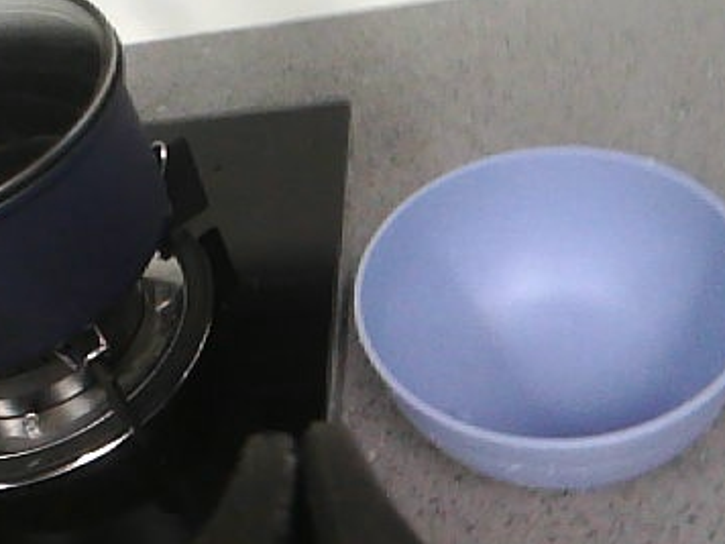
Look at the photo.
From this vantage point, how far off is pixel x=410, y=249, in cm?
42.6

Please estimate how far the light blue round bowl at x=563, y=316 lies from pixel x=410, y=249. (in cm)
7.9

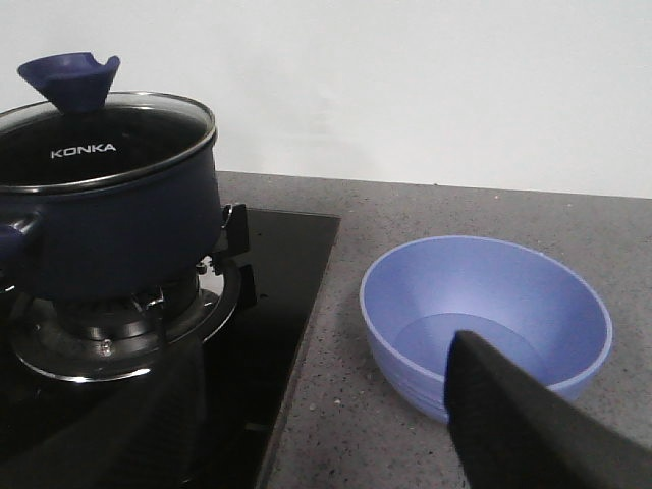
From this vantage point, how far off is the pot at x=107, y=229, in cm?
29.8

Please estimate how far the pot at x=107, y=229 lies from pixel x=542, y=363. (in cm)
29.5

